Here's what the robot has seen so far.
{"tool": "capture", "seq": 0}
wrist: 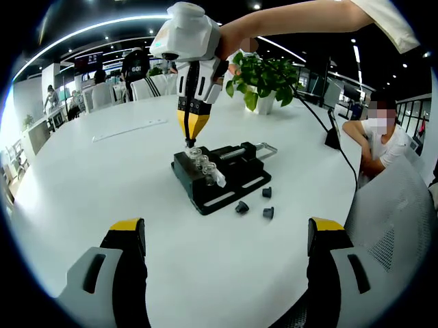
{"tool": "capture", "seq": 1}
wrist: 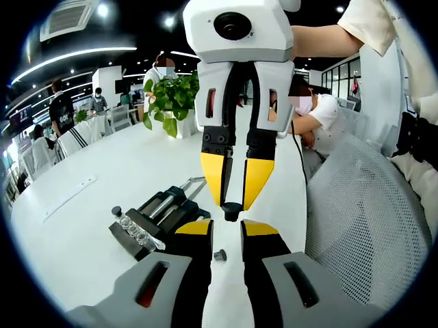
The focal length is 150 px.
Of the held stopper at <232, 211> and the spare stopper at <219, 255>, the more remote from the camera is the spare stopper.
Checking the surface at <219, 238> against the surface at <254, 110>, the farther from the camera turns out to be the surface at <219, 238>.
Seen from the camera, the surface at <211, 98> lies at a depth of one hundred twenty millimetres.
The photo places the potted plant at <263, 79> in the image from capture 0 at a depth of five hundred forty-one millimetres.
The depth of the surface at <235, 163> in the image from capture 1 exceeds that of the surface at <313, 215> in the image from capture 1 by one hundred eighty-nine millimetres.
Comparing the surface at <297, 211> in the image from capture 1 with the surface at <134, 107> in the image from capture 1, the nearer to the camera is the surface at <297, 211> in the image from capture 1.
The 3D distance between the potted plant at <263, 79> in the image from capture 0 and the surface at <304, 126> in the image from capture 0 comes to two hundred ninety-five millimetres.
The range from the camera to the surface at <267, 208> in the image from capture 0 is two hundred two millimetres.
